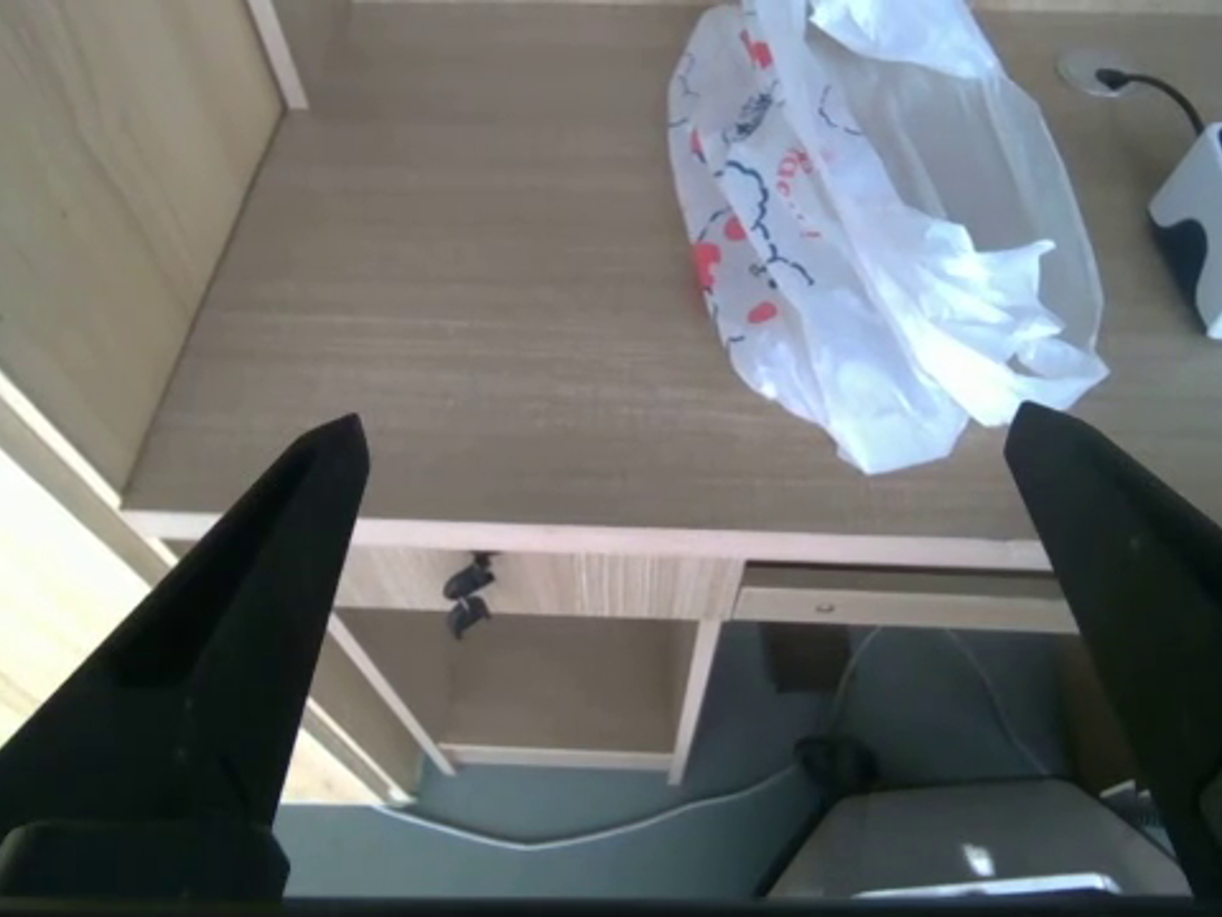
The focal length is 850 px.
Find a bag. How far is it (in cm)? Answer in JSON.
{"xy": [887, 227], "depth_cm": 34.8}
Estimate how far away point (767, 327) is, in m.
0.427
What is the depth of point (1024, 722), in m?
1.038
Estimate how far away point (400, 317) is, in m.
0.482
